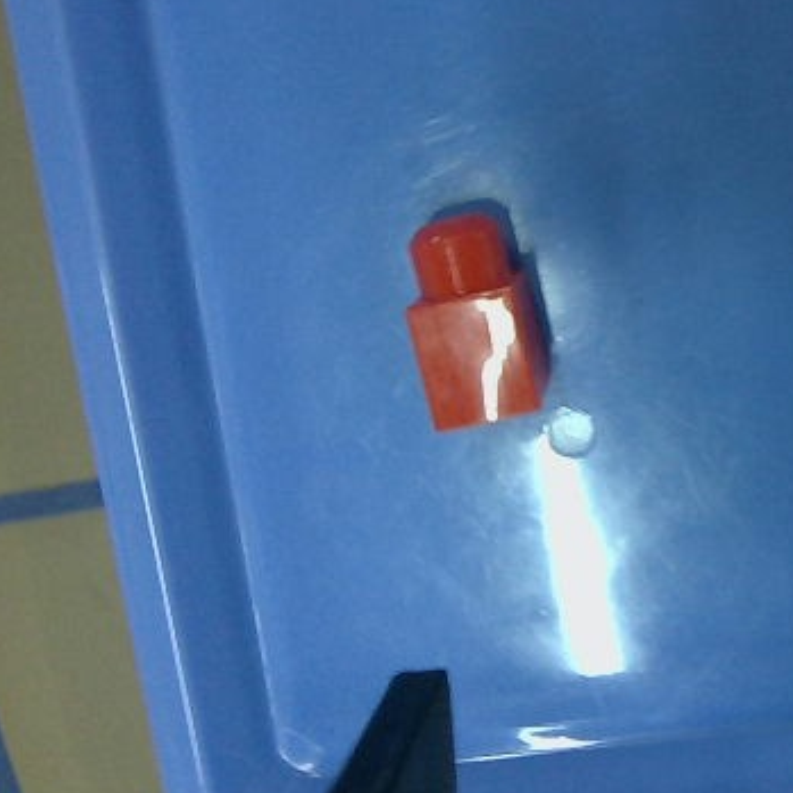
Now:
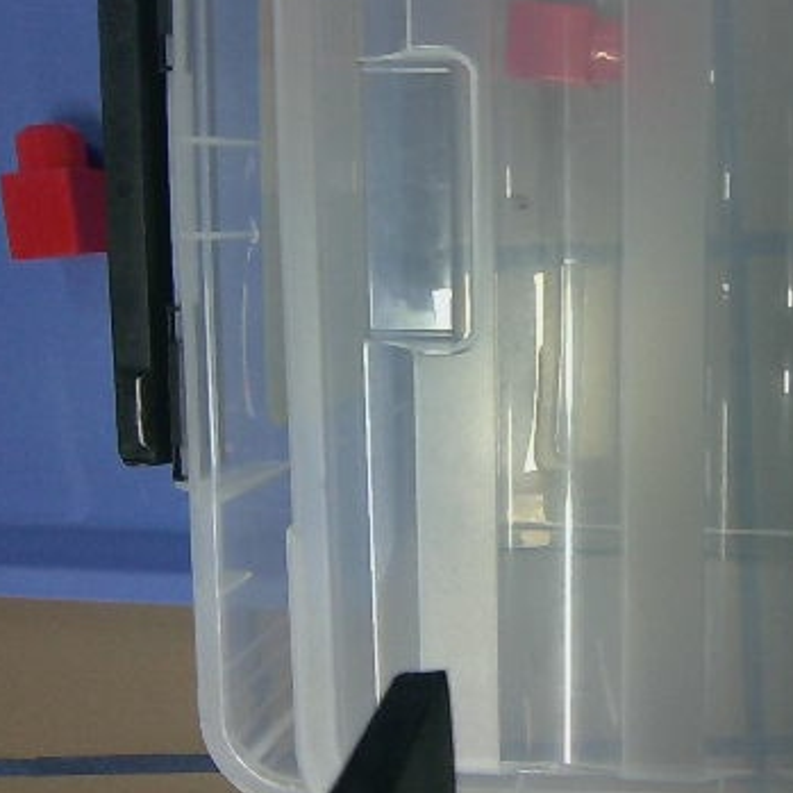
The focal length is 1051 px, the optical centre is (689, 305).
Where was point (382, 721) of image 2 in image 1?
on the gripper
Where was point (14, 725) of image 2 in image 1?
out of view
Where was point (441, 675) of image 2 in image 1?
on the gripper
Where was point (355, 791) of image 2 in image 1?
on the gripper
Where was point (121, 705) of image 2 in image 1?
out of view
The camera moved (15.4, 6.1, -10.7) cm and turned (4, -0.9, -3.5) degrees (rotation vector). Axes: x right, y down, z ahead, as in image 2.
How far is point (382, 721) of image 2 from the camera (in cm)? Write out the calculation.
Same point in image 1: it moves with the camera, so can't triangulate
Depth by eye: about 12.9 cm
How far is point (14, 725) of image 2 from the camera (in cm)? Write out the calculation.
Same point in image 1: out of view, so can't triangulate
Depth by eye: about 50.2 cm
